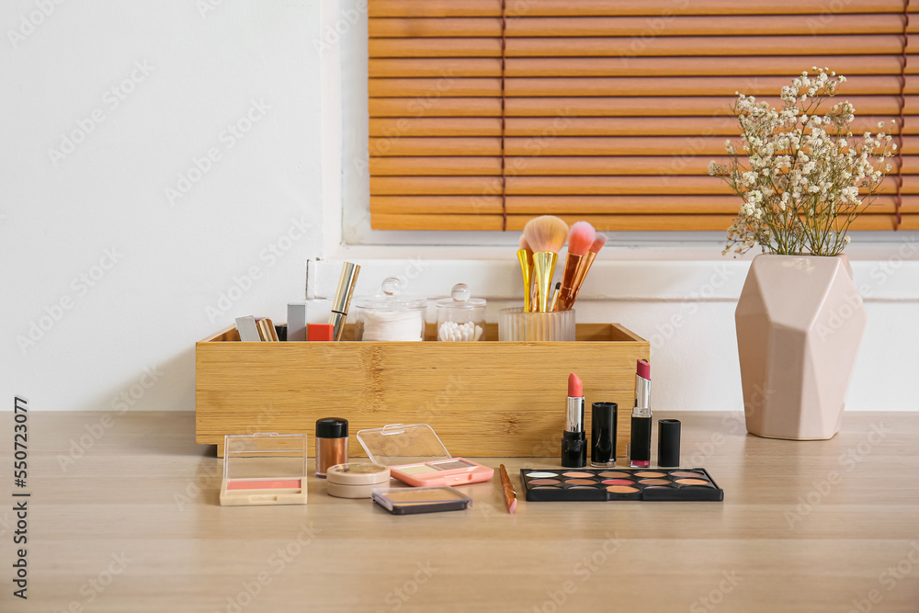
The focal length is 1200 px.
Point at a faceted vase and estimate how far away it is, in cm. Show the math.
Pixel: (797, 344)
Opposite edges: (791, 437), (804, 255)
Size in pixels = sqrt((804 - 791)^2 + (437 - 255)^2) = 182 px
Actual size: about 15.7 cm
Distance from the camera = focal length * actual size / size in pixels = 1200 * 15.7 / 182 = 103.5 cm
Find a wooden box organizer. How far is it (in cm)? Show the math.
Pixel: (419, 386)
Opposite edges: (195, 390), (632, 386)
Size in pixels = sqrt((632 - 195)^2 + (390 - 386)^2) = 437 px
Actual size: about 35.8 cm
Distance from the camera = focal length * actual size / size in pixels = 1200 * 35.8 / 437 = 98.3 cm
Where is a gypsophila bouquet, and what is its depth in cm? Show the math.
Pixel: (800, 171)
Opposite edges: (773, 252), (835, 73)
Size in pixels = sqrt((835 - 773)^2 + (252 - 73)^2) = 189 px
Actual size: about 16.5 cm
Distance from the camera = focal length * actual size / size in pixels = 1200 * 16.5 / 189 = 104.8 cm
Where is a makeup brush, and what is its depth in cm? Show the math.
Pixel: (545, 253)
Opposite edges: (541, 312), (547, 215)
Size in pixels = sqrt((547 - 541)^2 + (312 - 215)^2) = 97 px
Actual size: about 8.7 cm
Distance from the camera = focal length * actual size / size in pixels = 1200 * 8.7 / 97 = 107.6 cm
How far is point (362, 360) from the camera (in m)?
0.986
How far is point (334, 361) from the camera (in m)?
0.986
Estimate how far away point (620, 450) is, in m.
0.994
